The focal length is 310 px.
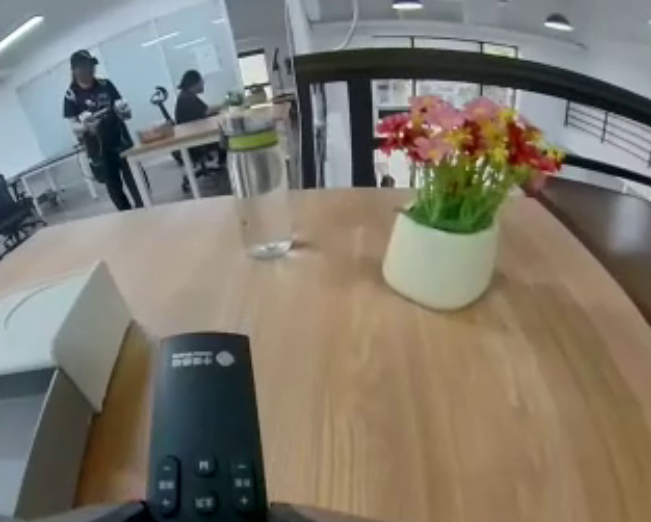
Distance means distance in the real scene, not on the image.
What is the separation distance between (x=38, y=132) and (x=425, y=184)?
643.6 cm

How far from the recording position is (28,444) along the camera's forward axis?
0.149 metres

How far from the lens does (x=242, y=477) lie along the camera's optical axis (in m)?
0.082

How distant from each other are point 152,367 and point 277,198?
0.245 meters

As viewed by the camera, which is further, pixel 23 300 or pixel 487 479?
pixel 23 300

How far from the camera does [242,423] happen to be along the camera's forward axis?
9.4 cm

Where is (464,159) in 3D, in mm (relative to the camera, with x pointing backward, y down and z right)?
(-255, -79, 108)

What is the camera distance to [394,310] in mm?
325

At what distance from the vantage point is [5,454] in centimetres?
13.5

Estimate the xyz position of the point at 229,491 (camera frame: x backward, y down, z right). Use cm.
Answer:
(-7.7, 7.1, -2.6)

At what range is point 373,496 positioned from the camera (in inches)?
6.50

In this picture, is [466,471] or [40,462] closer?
[40,462]

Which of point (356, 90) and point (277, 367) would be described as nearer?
point (277, 367)

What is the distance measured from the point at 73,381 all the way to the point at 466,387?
31.5 cm

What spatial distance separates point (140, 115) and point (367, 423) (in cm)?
564.9

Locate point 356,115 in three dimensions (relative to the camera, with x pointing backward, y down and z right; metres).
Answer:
(-0.882, -0.387, 0.096)

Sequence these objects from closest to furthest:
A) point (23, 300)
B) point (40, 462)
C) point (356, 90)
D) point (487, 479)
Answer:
point (40, 462) < point (487, 479) < point (23, 300) < point (356, 90)

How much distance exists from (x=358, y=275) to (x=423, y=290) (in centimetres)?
8.1

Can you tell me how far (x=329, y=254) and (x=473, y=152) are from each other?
0.707 feet

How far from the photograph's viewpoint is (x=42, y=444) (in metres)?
0.118

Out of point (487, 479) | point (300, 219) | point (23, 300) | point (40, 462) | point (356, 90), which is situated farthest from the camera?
point (356, 90)

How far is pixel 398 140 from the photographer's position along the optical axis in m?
0.307

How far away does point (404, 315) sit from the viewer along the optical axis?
1.051 feet
